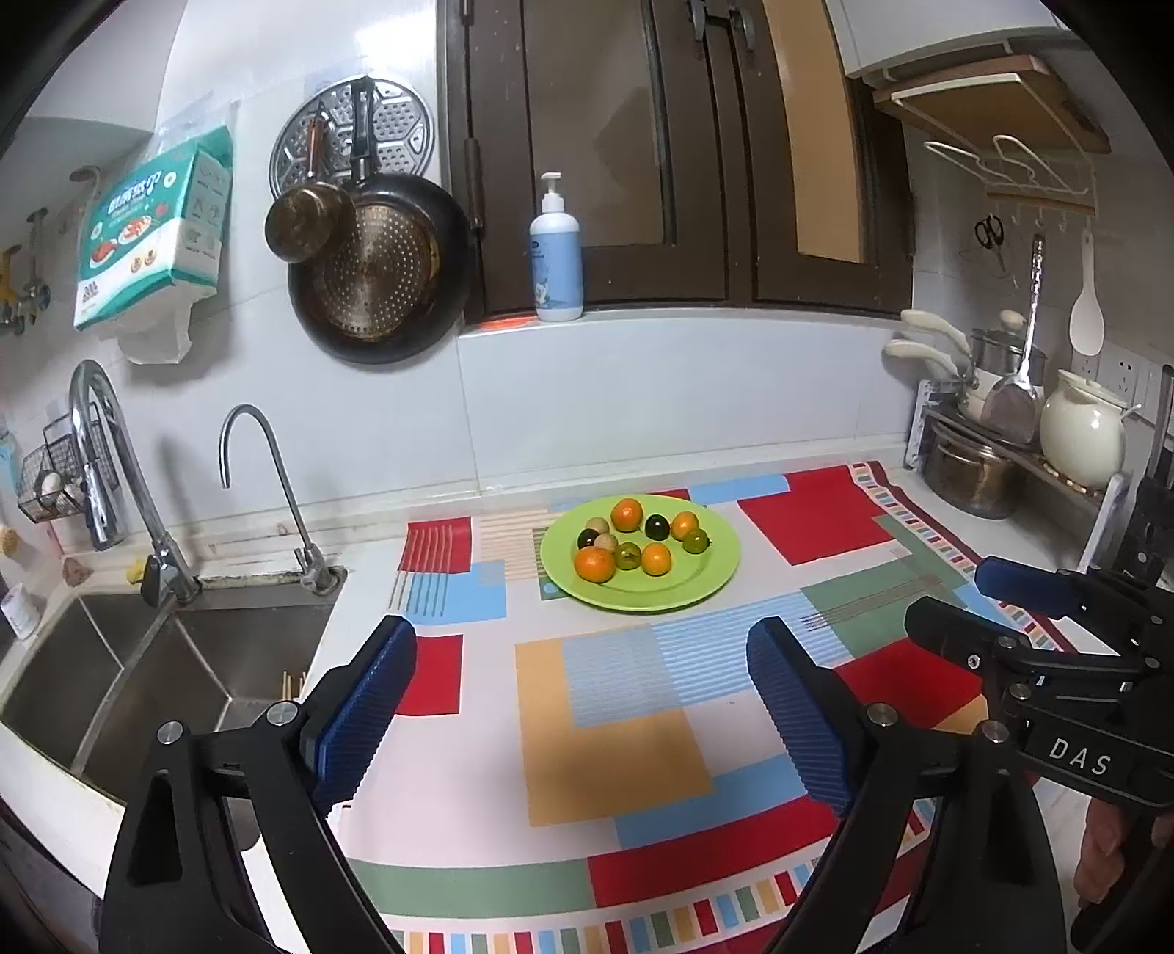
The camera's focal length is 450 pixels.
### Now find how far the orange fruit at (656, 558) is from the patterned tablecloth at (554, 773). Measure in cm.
24.1 centimetres

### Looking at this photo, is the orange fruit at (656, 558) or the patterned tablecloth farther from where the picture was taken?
the orange fruit

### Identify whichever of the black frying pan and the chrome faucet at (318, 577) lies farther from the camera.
the chrome faucet

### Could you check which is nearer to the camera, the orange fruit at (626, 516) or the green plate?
the green plate

